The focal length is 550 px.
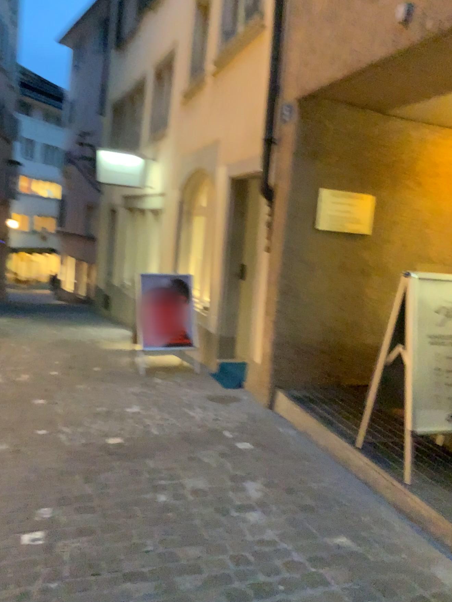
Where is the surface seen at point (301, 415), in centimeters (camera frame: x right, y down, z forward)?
(59, 89, 428)

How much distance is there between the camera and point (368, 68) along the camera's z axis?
3410 mm

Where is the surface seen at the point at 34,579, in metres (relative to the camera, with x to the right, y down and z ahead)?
(-0.75, 1.09, 2.17)

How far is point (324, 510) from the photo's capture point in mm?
2858

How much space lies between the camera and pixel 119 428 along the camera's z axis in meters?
3.96

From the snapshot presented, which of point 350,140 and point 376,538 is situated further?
point 350,140

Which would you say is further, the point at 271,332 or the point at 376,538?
the point at 271,332

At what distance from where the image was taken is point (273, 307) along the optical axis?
14.5 feet

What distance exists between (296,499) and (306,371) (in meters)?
1.82

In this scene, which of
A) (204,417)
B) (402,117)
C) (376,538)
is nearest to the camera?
(376,538)

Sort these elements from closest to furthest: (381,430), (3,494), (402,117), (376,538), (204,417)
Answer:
1. (376,538)
2. (3,494)
3. (381,430)
4. (204,417)
5. (402,117)

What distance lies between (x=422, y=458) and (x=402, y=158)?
2659 mm

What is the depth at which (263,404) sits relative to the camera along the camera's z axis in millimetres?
4666

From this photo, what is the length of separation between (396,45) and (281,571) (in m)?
2.78

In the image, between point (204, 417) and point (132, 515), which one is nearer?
point (132, 515)

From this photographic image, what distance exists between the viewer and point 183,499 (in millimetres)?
2893

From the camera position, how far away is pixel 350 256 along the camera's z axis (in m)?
4.69

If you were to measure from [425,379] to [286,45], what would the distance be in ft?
9.82

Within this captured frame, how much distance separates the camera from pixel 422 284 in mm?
3028

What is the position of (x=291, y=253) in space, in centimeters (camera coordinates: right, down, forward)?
(53, -38, 443)

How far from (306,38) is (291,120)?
630 millimetres

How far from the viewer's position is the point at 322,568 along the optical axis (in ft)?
7.68

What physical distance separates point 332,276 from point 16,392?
286 cm
